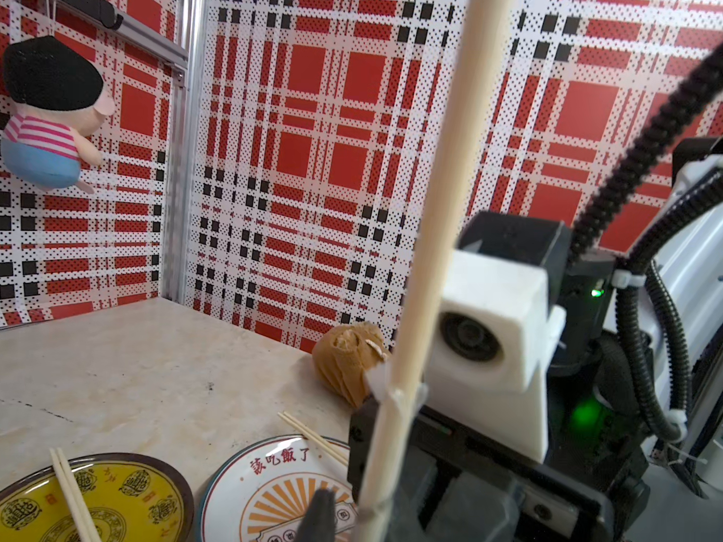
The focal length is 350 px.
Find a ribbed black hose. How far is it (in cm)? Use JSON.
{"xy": [637, 159], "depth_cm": 11.4}
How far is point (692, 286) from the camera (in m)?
0.261
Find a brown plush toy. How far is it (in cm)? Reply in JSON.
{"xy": [349, 349], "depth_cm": 46.2}
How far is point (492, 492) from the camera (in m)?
0.119
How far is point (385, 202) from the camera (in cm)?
64.9
